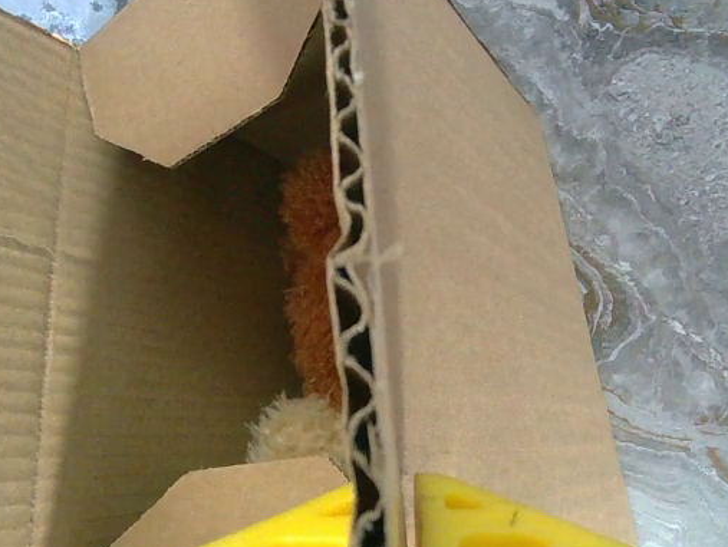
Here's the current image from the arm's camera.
### Depth reading at point (619, 150) (millimeters)? Leave out the unit.
249

### If I'm looking through this camera, how far away is point (52, 365) (millimeters)? Leave out the unit.
188

### Now find how far point (711, 190) is from point (391, 480). (Unit: millimeters) Leave out the unit.
215

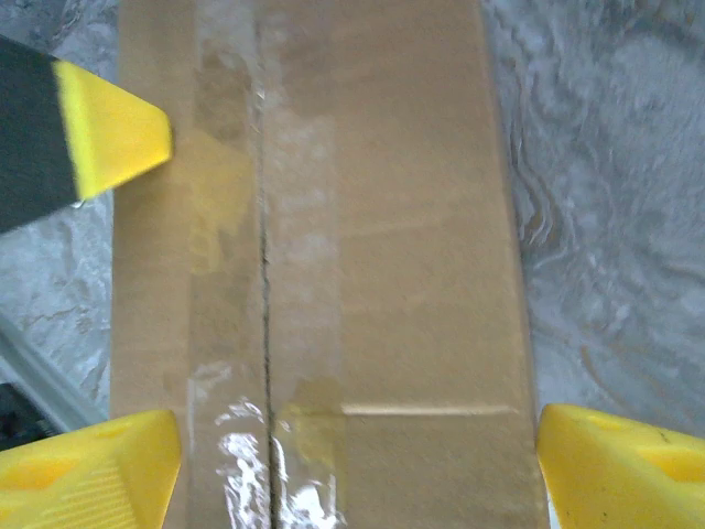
### Depth reading at point (575, 454) (millimeters)? Leave out the unit.
81

### If I'm looking through this camera, how far away is point (394, 51) (millimeters)? Leave out the unit.
120

### Now find how far point (607, 428) is from point (344, 514). (Unit: millimeters) Leave out the unit.
65

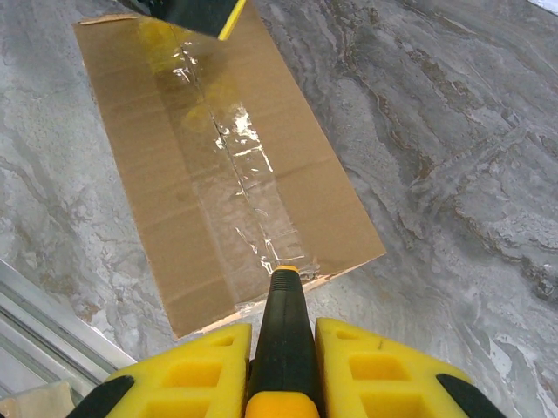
### Depth reading at point (516, 384) (millimeters)? Leave out the unit.
344

### If I'm looking through this camera, how far away is point (499, 223) (millimeters)? Leave out the unit.
398

### Now find how far point (516, 384) is from point (499, 223). (Unit: millimeters) Leave out the unit.
172

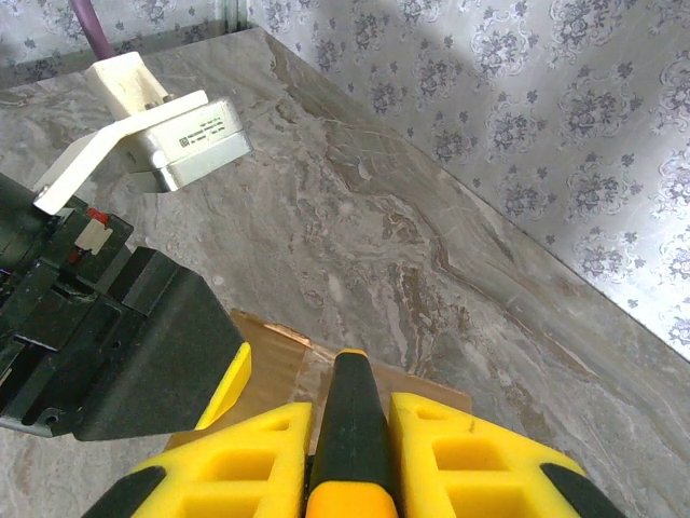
### Depth reading at point (567, 286) (millimeters)? Leave out the unit.
501

### If I'm looking through this camera, how far away is point (637, 225) (millimeters)? Leave out the unit.
443

### Now find how far point (436, 273) is from point (441, 448). (Unit: millimeters) Leave out the unit.
406

